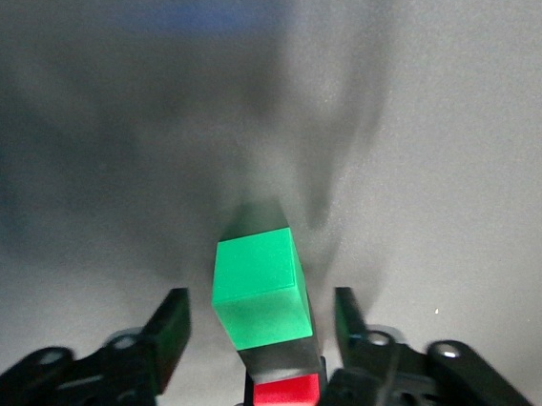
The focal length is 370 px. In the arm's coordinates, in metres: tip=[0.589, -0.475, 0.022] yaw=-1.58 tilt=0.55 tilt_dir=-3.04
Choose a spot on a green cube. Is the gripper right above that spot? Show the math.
Green cube: at (260, 296)
Spot straight below the gripper: (262, 321)
Error right in the picture ≈ 0.001 m
Error up in the picture ≈ 0.026 m
Picture right, in the arm's axes = (cos(yaw), sin(yaw)) = (cos(-1.58), sin(-1.58)) = (-0.009, -1.000)
Picture up, in the arm's axes = (-sin(yaw), cos(yaw)) = (1.000, -0.009)
Move = error right × picture right + error up × picture up = 0.001 × (-0.009, -1.000) + 0.026 × (1.000, -0.009) = (0.026, -0.001) m
Goal = tip + move = (0.589, -0.475) + (0.026, -0.001) = (0.615, -0.476) m
Length of the move = √(0.026² + (-0.001)²) = 0.026 m
Lined up (within 0.02 m)? 0.026 ≥ 0.02, so no
